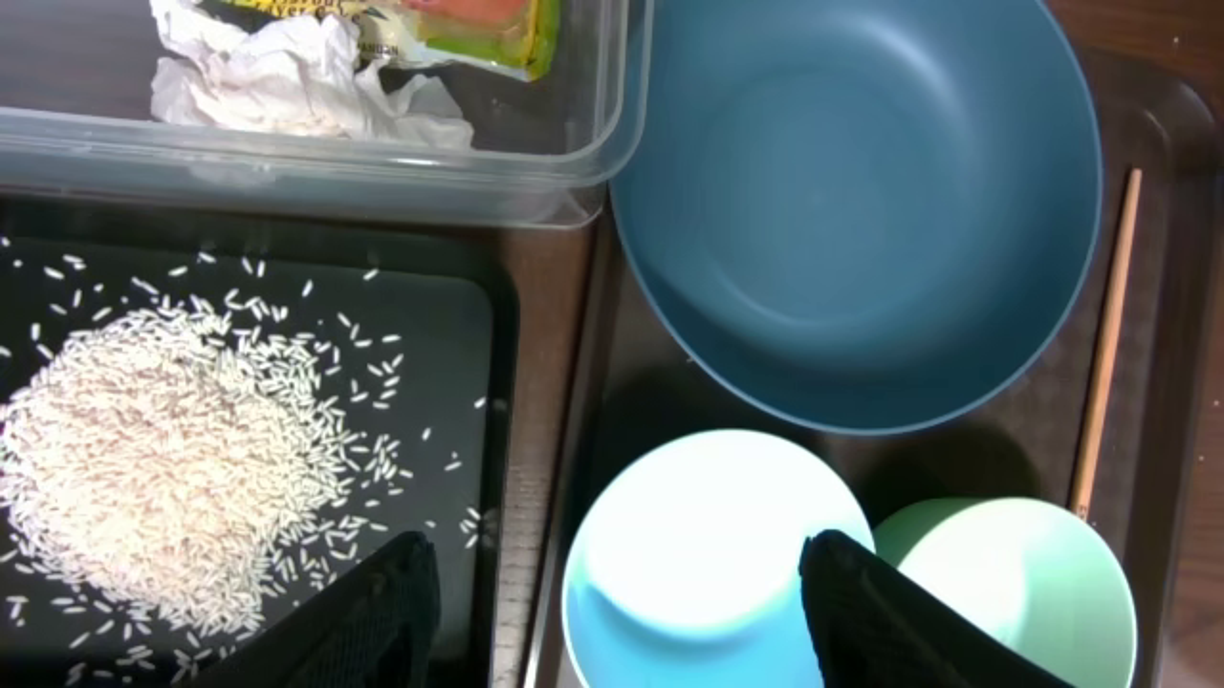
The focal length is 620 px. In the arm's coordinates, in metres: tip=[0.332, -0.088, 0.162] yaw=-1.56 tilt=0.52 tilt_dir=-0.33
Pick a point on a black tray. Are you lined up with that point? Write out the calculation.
Black tray: pixel (440, 299)
Spot straight below the gripper: (539, 435)
Gap right in the picture ≈ -0.041 m
Gap up in the picture ≈ 0.056 m
Picture right, in the arm's axes = (cos(yaw), sin(yaw)) = (cos(-1.56), sin(-1.56)) = (0.011, -1.000)
Picture up, in the arm's axes = (-sin(yaw), cos(yaw)) = (1.000, 0.011)
Move = gap right × picture right + gap up × picture up = -0.041 × (0.011, -1.000) + 0.056 × (1.000, 0.011) = (0.056, 0.042) m
Target = tip + move = (0.332, -0.088) + (0.056, 0.042) = (0.388, -0.046) m
Distance to move = √(0.056² + 0.042²) = 0.070 m
Lined up (within 0.02 m)? 0.070 ≥ 0.02, so no
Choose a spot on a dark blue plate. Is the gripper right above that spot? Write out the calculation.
Dark blue plate: pixel (855, 190)
Spot straight below the gripper: (539, 435)
Gap right in the picture ≈ 0.142 m
Gap up in the picture ≈ 0.111 m
Picture right, in the arm's axes = (cos(yaw), sin(yaw)) = (cos(-1.56), sin(-1.56)) = (0.011, -1.000)
Picture up, in the arm's axes = (-sin(yaw), cos(yaw)) = (1.000, 0.011)
Move = gap right × picture right + gap up × picture up = 0.142 × (0.011, -1.000) + 0.111 × (1.000, 0.011) = (0.113, -0.141) m
Target = tip + move = (0.332, -0.088) + (0.113, -0.141) = (0.445, -0.229) m
Distance to move = √(0.113² + (-0.141)²) = 0.181 m
Lined up (within 0.02 m)? 0.181 ≥ 0.02, so no
